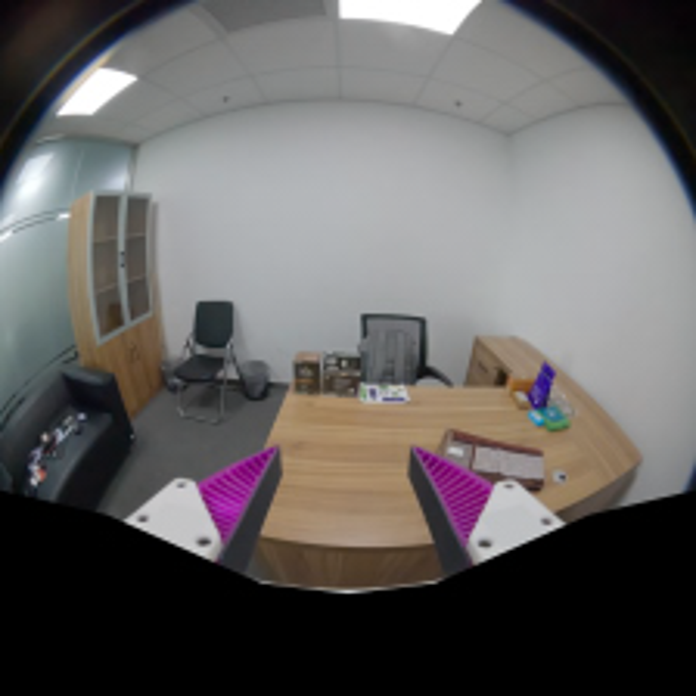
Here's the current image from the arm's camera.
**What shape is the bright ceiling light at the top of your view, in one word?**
Rectangular

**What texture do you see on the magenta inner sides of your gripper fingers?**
Parallel ridges

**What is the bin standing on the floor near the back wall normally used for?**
Holding trash

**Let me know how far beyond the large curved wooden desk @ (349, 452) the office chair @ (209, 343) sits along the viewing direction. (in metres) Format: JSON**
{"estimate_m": 1.27}

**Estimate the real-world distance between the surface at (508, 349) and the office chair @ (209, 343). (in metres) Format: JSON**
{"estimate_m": 2.25}

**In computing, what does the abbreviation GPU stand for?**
Graphics processing unit

